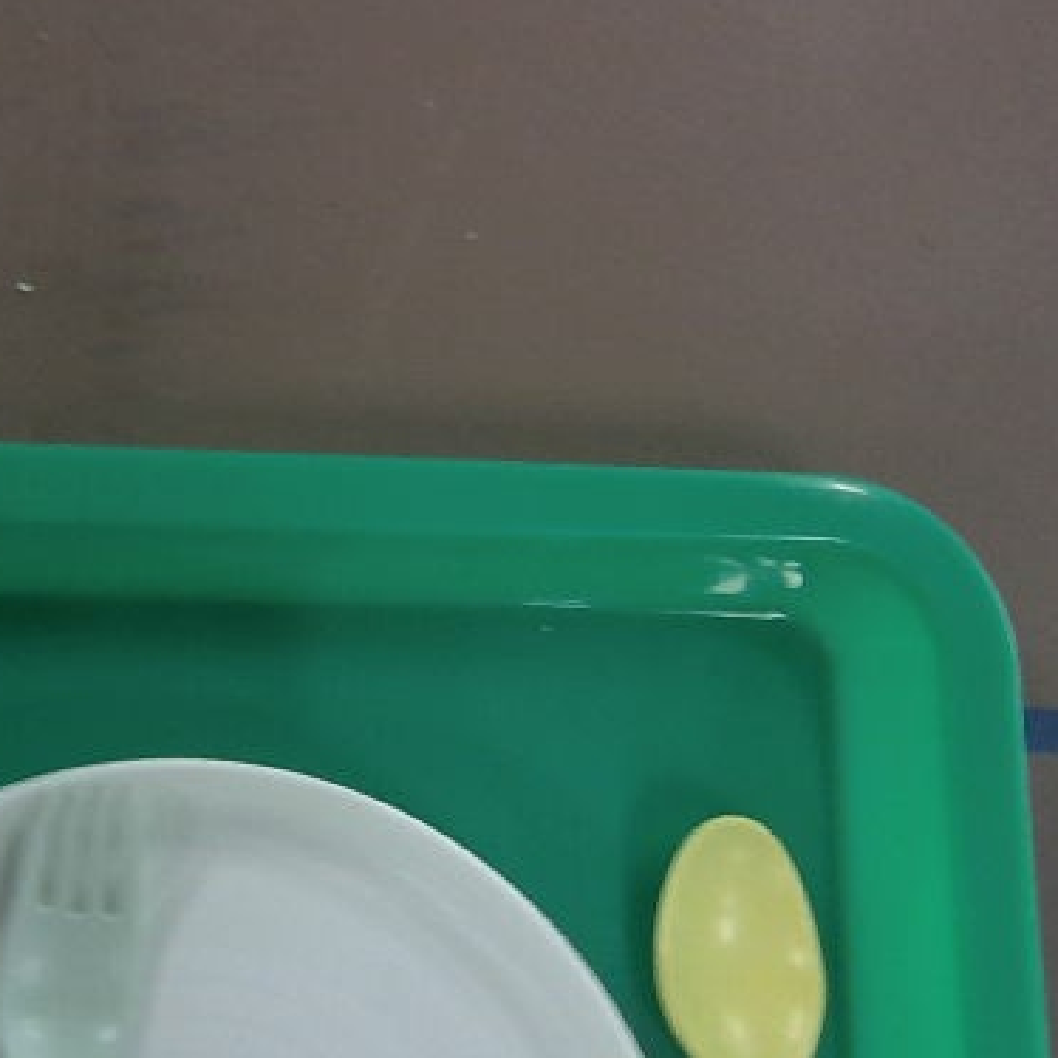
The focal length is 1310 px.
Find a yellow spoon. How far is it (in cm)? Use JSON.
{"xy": [739, 968], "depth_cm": 24.9}
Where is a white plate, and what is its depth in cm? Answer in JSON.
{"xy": [374, 1025], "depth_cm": 24.2}
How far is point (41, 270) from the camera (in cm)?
26.3
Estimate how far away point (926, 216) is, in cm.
28.7
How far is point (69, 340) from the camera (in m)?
0.26
